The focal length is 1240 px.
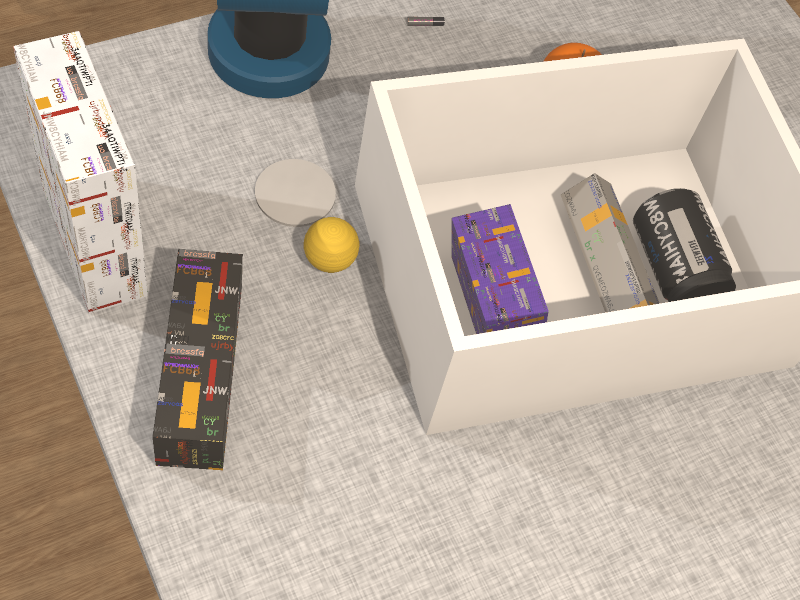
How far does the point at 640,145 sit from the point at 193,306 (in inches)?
21.47

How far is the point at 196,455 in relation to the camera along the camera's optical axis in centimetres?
112.7

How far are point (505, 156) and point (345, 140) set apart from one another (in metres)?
0.18

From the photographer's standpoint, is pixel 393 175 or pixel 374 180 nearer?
pixel 393 175

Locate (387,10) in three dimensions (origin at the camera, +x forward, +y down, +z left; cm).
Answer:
(147.8, -34.4, 1.5)

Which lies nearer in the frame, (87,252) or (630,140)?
(87,252)

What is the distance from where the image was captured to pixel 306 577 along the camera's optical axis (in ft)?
3.65

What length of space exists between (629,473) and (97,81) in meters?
0.62

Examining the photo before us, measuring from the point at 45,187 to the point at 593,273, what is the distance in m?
0.56

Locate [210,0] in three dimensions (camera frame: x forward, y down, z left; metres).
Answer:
(2.699, -0.650, 0.411)

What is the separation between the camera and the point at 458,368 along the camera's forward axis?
1087 millimetres

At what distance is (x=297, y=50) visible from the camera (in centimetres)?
138.1

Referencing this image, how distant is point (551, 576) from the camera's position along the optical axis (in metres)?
1.14

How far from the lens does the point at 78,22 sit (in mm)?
2621

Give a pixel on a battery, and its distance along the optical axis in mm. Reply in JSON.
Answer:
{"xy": [425, 21], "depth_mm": 1465}

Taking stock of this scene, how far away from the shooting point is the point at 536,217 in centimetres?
134.6

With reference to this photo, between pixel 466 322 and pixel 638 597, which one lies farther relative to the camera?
pixel 466 322

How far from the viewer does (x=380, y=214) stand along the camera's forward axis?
48.95 inches

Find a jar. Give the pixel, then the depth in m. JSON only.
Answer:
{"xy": [682, 246], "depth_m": 1.262}
